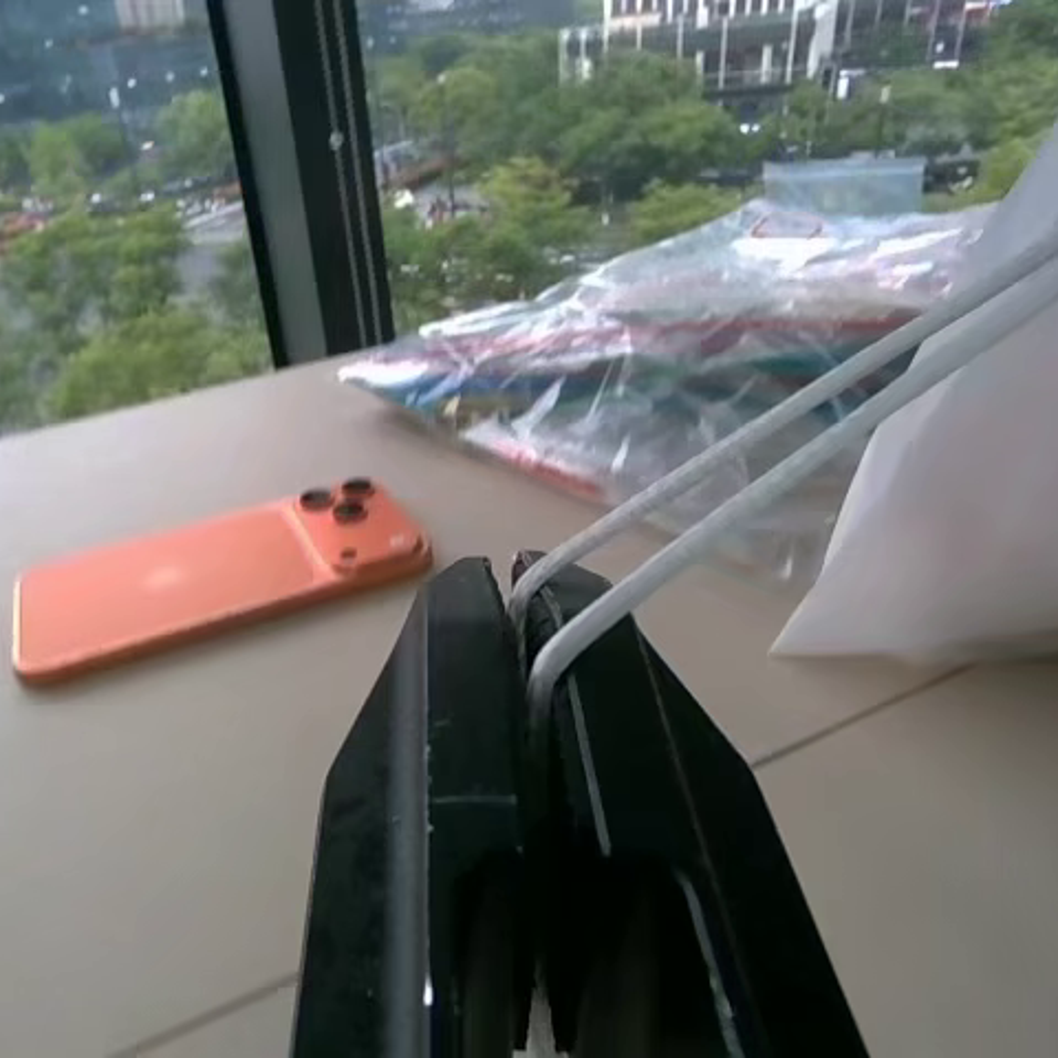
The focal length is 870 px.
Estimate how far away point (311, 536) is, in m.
0.391
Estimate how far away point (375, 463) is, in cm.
48.5
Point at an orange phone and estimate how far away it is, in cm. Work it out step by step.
Location: (106, 605)
Edge pixels: (13, 633), (408, 515)
Size in the image = √((408 − 13)² + (633 − 515)²) = 412 px
Real size ≈ 17.3 cm
Distance = focal length × real size / size in the image = 870 × 17.3 / 412 = 36.5 cm
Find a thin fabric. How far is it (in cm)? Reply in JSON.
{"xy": [598, 384], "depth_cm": 43.7}
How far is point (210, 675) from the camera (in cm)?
32.3
